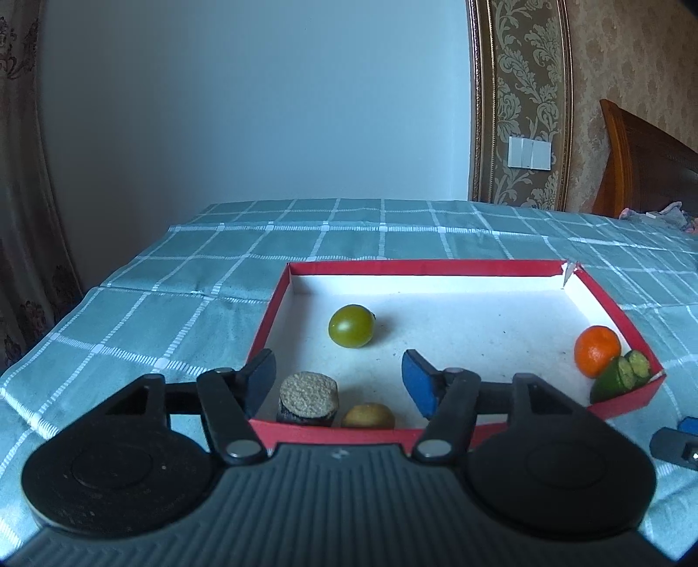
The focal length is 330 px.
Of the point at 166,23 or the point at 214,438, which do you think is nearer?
the point at 214,438

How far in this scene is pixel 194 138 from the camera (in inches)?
28.28

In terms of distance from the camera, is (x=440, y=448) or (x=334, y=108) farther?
(x=334, y=108)

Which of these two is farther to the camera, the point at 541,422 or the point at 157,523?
the point at 541,422

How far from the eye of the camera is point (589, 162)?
879 mm

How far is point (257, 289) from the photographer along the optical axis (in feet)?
1.127

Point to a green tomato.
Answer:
(351, 326)

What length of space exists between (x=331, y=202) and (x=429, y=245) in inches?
10.47

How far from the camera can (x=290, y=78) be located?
0.690 meters

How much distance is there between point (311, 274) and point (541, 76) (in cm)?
92.3

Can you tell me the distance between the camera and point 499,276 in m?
0.312

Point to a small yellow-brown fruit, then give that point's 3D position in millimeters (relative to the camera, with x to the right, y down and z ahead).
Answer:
(369, 415), at (16, 76, 165)

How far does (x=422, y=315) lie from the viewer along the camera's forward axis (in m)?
0.286

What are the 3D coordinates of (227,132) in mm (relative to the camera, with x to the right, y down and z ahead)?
(-282, -361, 729)

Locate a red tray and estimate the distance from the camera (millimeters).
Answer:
(419, 266), 315 millimeters

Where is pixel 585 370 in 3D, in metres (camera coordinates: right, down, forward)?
(0.193, 0.073, 0.193)

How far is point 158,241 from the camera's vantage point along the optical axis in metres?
0.494

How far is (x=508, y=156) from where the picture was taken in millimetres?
778

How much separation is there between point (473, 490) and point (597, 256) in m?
0.519

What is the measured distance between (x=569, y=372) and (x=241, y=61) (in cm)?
86.8
